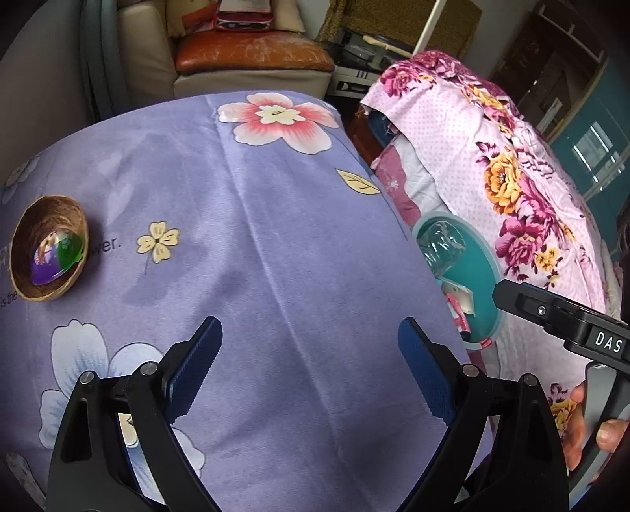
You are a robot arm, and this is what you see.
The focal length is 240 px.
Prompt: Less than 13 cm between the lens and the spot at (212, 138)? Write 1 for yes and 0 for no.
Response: 0

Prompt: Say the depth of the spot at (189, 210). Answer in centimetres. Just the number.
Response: 19.2

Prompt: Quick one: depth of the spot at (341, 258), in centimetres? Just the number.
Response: 20.6

